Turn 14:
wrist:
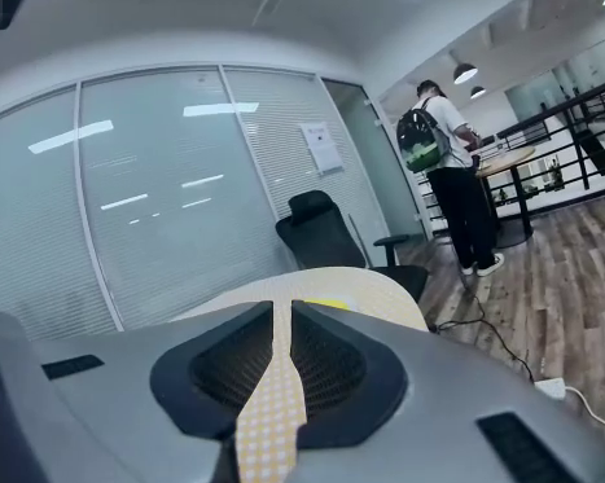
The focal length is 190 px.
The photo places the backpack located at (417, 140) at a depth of 1.19 m.
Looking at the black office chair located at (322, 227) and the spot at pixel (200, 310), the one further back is the black office chair located at (322, 227).
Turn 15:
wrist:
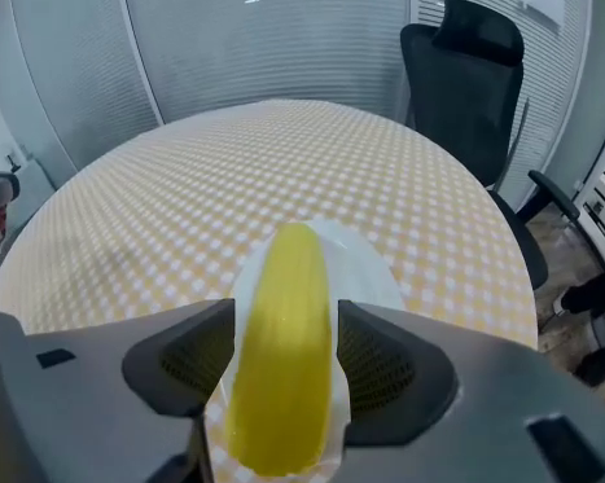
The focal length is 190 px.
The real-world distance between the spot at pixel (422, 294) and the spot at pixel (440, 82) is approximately 0.69 m.
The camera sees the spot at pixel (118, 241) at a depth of 0.20 m.
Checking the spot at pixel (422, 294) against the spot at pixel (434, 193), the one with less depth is the spot at pixel (422, 294).
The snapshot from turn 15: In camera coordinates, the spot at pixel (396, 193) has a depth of 0.24 m.
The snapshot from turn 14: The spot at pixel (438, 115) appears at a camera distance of 1.08 m.
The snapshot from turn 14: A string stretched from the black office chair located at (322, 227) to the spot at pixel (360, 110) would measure 2.06 m.
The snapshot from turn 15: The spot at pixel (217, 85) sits 0.58 m from the camera.
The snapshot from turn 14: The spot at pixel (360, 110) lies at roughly 2.29 m from the camera.
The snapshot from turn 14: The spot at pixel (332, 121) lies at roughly 1.70 m from the camera.
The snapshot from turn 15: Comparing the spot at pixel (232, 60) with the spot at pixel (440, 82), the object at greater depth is the spot at pixel (232, 60).
